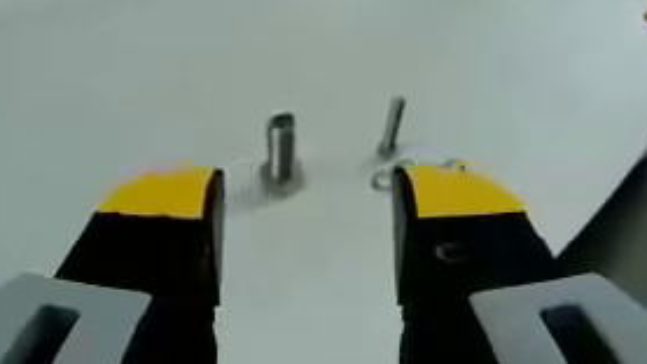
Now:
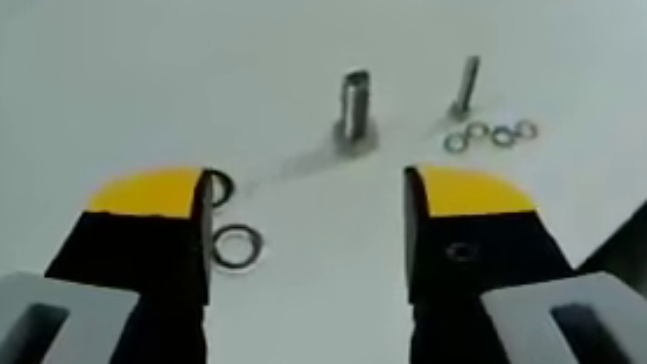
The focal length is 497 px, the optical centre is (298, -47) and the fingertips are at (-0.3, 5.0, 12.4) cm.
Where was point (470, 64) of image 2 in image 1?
[396, 104]
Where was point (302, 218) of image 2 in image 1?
[240, 253]
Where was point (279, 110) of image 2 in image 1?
[208, 150]
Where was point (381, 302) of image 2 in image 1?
[325, 330]
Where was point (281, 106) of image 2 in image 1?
[210, 145]
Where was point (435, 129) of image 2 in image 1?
[363, 168]
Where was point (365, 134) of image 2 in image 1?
[292, 174]
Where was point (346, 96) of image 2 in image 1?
[272, 138]
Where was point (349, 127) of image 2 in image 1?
[275, 168]
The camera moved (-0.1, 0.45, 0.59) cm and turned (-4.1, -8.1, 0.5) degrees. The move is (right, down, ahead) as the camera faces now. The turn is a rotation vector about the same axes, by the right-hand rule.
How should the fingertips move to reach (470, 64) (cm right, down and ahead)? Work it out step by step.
Same point in image 1: (396, 104)
Lens distortion: small
With the camera's turn undone = (396, 104) rotated by (4.1, 8.1, -0.5) degrees = (470, 70)
Shift in y = 70 - 64 = 6 px, too small to triangulate
Estimated depth: about 32.9 cm
Right of the camera: about 12.1 cm
Down from the camera: about 7.8 cm
Offset = (right, down, depth) - fingertips = (12.1, 7.8, 32.9) - (-0.3, 5.0, 12.4) = (12.4, 2.8, 20.5) cm
Would closing now pinch that exact spot? no
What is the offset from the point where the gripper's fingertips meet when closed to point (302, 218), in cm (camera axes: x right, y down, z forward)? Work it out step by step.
Same point in image 1: (240, 253)
Lens distortion: too large to triangulate
Estimated depth: about 29.2 cm
Right of the camera: about 0.3 cm
Down from the camera: about 17.3 cm
Offset = (right, down, depth) - fingertips = (0.3, 17.3, 29.2) - (-0.3, 5.0, 12.4) = (0.6, 12.3, 16.8) cm
Would closing now pinch that exact spot? no
